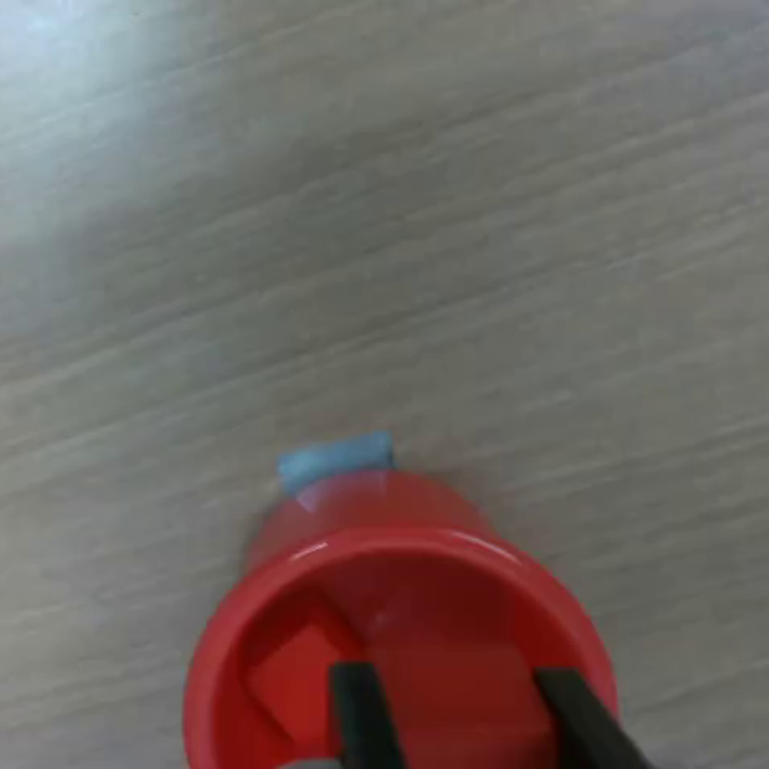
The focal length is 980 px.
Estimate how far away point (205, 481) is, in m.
0.285
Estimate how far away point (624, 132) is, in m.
0.263
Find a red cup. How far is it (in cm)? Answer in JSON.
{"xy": [377, 567], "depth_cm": 27.9}
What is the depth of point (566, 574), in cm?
28.7
